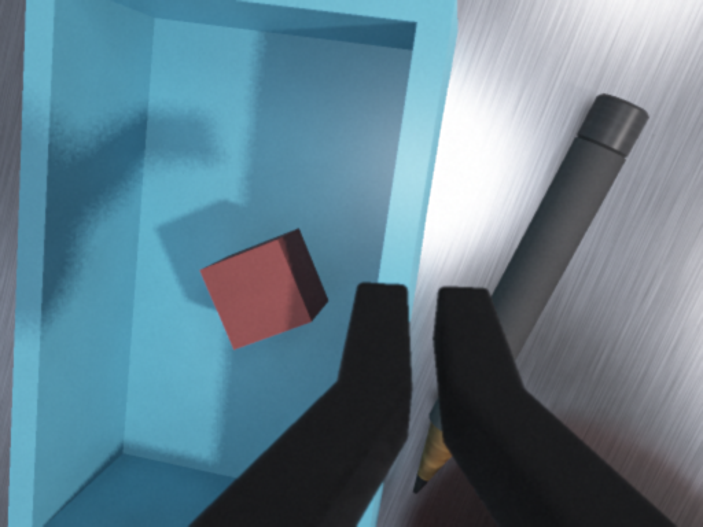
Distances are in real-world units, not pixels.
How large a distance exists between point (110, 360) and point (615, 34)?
0.636 feet

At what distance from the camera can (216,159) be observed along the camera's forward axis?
0.731ft

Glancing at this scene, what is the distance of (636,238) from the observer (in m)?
0.208

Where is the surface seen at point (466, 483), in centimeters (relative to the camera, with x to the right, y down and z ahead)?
(4.0, 7.8, 23.3)

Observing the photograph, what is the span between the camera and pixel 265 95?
0.216 m

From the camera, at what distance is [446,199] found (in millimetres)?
216

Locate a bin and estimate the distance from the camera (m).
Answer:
[184,188], 0.226 m

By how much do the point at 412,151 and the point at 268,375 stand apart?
4.34 inches

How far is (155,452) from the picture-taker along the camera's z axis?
24.7cm

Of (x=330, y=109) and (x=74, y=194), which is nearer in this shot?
(x=74, y=194)

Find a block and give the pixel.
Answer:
[265, 288]

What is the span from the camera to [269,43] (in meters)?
0.213

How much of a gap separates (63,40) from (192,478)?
15.3 centimetres

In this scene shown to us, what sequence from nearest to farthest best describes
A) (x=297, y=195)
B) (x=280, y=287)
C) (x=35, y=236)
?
(x=35, y=236)
(x=280, y=287)
(x=297, y=195)

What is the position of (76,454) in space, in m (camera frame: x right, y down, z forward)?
(-0.089, 0.062, 0.215)

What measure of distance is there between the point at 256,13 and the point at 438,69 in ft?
0.177

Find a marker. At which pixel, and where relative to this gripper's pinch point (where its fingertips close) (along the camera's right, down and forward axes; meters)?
(554,236), offset (0.047, -0.018, 0.069)

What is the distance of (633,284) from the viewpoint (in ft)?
0.693

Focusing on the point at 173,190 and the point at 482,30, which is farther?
the point at 173,190

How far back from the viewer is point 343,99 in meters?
0.212
